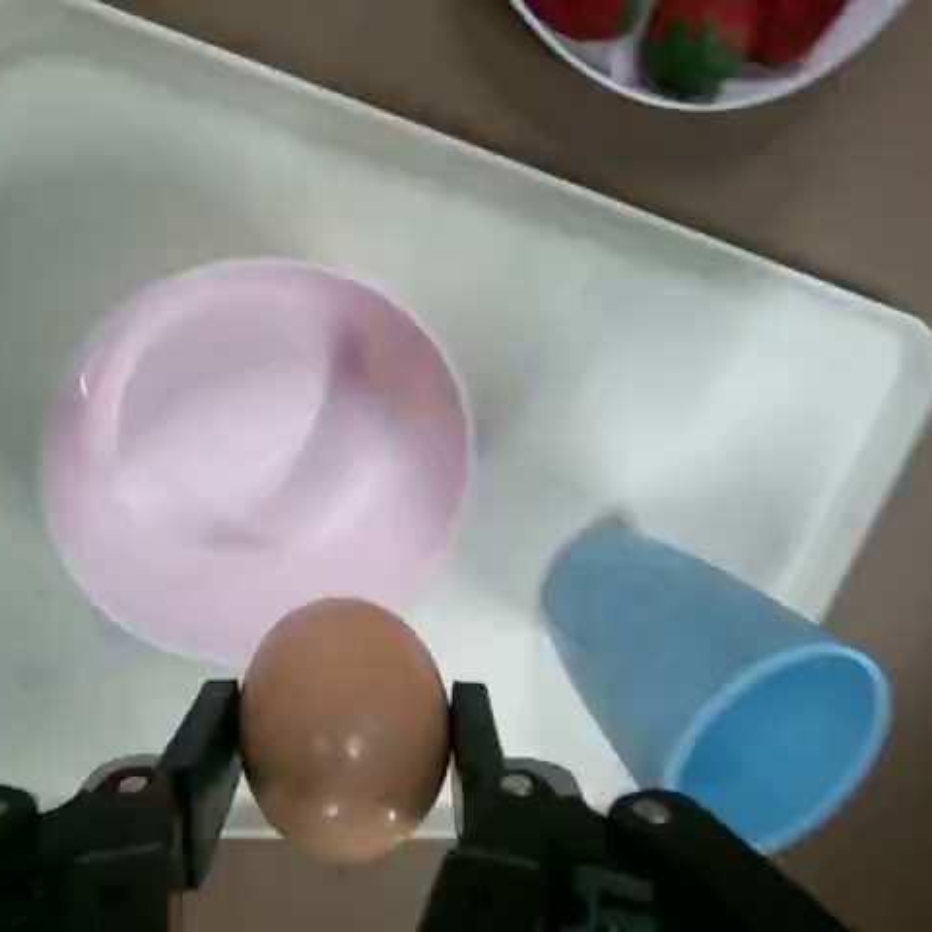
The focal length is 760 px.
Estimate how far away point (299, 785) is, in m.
0.131
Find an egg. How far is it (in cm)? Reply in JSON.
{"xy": [342, 725], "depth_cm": 13.1}
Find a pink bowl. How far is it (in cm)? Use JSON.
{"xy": [253, 476], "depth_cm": 23.6}
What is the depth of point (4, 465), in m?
0.228
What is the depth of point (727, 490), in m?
0.323
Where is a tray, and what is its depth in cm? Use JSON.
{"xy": [676, 371], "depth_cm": 29.2}
